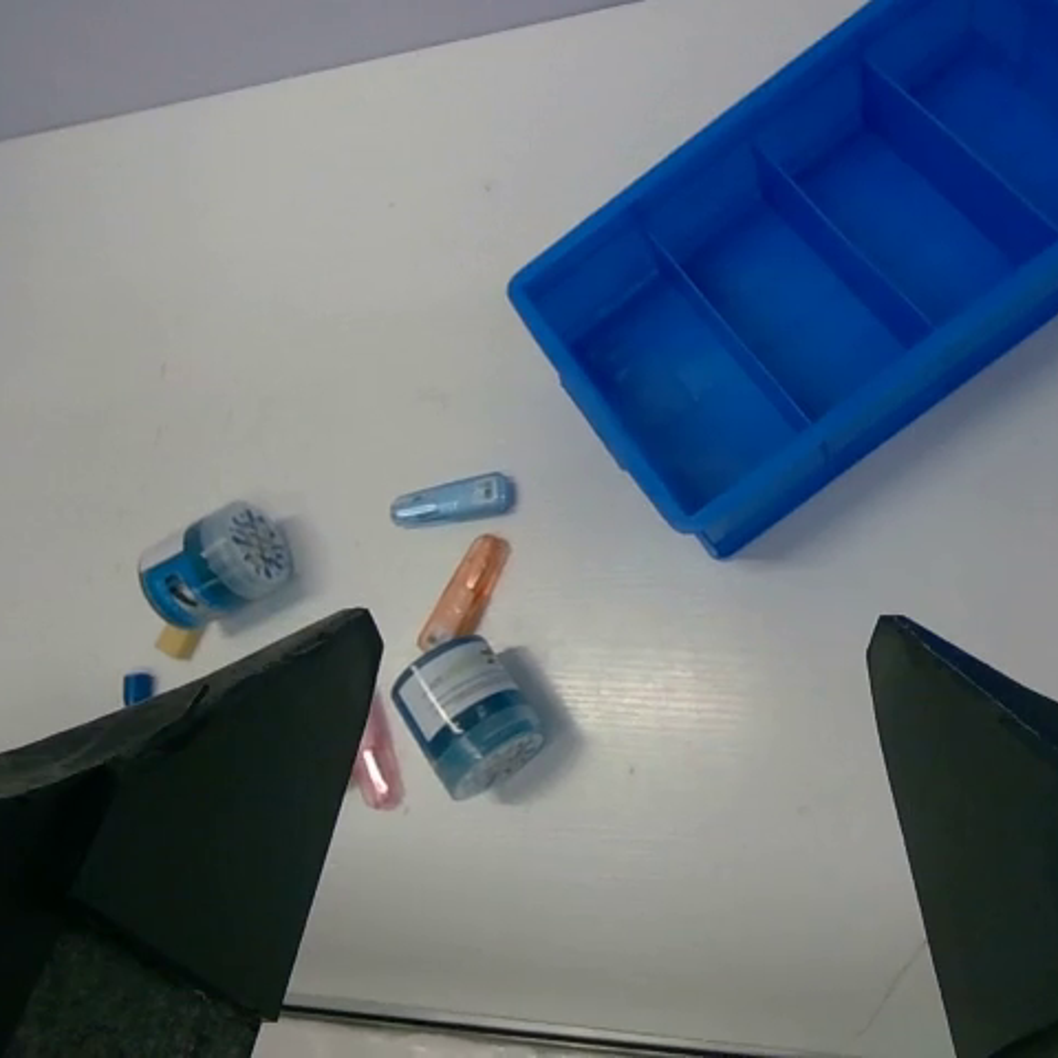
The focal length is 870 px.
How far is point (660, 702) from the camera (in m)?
0.504
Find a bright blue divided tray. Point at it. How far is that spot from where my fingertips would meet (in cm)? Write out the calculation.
Where the fingertips would meet: pixel (618, 634), depth ≈ 14.9 cm
Bright blue divided tray: pixel (957, 164), depth ≈ 49.3 cm
Forward = object depth - fingertip depth = 49.3 - 14.9 = 34.4 cm
Right of the fingertips ≈ 18.1 cm
Down from the fingertips ≈ -22.5 cm
Distance = √(forward² + right² + down²) = √(34.4² + 18.1² + (-22.5)²) = 44.9 cm
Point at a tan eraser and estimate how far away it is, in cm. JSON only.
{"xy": [179, 640], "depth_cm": 59.9}
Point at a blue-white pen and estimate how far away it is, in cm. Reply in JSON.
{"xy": [472, 497], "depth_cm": 55.7}
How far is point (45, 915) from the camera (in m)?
0.070
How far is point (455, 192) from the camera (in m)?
0.644
